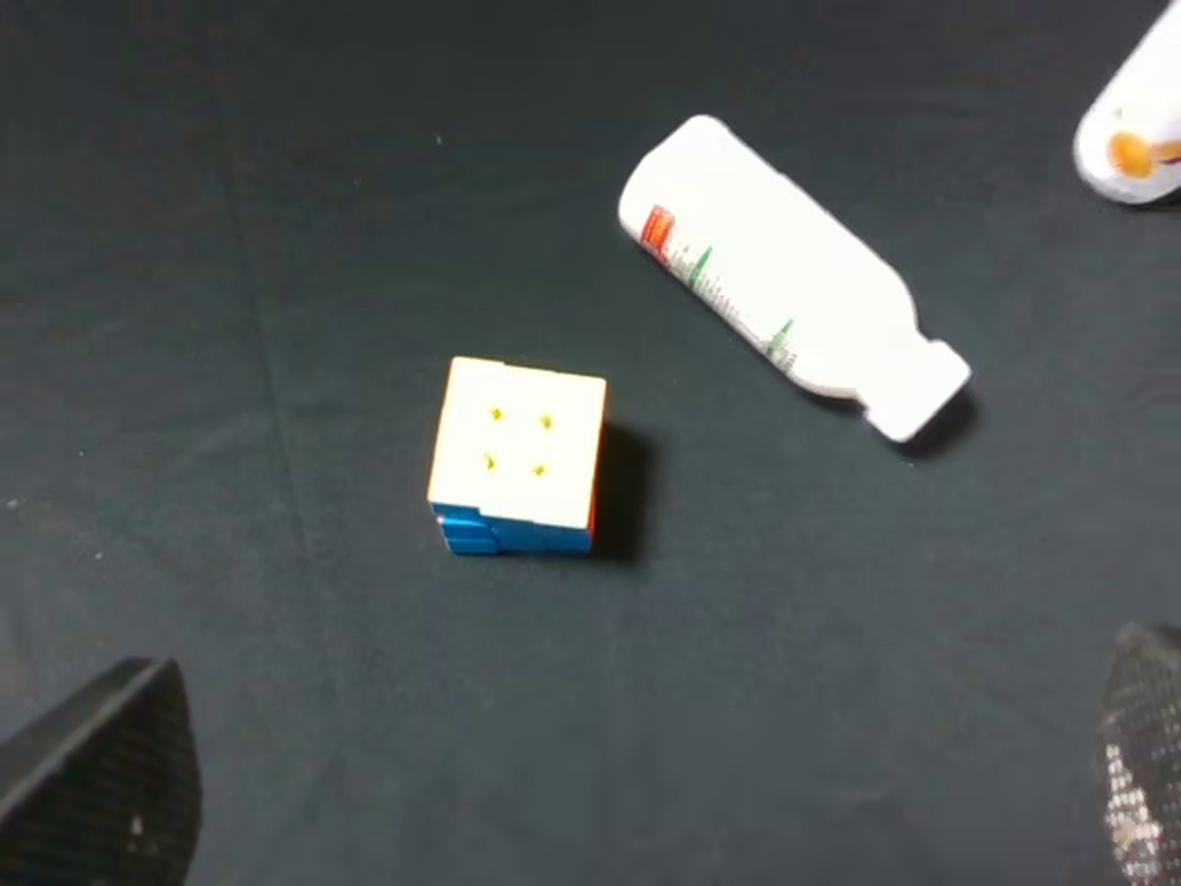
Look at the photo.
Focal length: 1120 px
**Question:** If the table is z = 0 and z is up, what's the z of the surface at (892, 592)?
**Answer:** 0 millimetres

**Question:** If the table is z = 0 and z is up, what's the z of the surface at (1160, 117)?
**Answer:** 52 millimetres

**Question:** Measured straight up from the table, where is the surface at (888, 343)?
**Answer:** 39 millimetres

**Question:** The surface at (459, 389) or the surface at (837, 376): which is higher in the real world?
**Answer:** the surface at (459, 389)

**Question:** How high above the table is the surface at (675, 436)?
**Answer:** 0 millimetres

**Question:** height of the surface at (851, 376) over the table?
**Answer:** 31 millimetres

